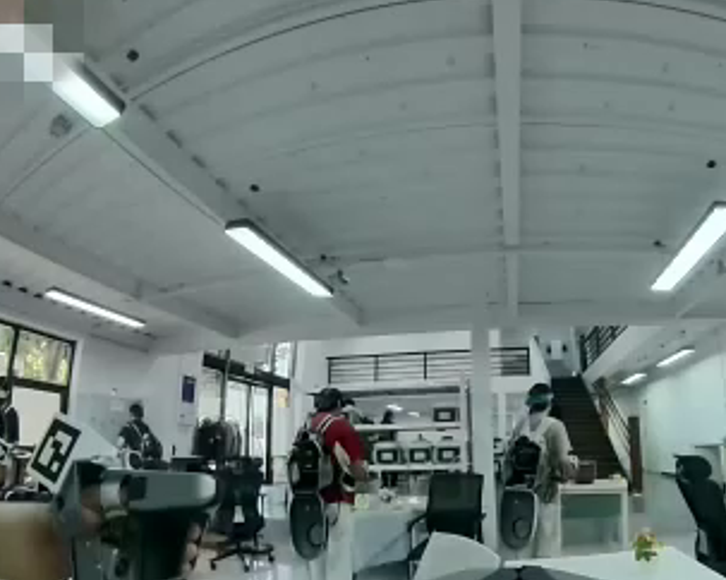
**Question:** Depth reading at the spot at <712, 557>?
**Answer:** That's 1.03 m.

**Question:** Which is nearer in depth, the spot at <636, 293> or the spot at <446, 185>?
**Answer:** Should be the spot at <446, 185>.

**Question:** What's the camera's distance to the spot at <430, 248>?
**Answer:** Somewhere near 3.38 m.

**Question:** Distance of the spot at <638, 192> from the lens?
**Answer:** The depth is 2.14 m.

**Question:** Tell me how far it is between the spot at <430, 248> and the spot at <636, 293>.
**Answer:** About 2.55 m.

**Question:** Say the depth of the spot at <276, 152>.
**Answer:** The camera is 2.51 m from the spot at <276, 152>.

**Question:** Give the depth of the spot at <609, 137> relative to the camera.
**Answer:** The depth is 1.84 m.

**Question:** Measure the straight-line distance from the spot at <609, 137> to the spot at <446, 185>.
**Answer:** Estimated: 1.13 m.

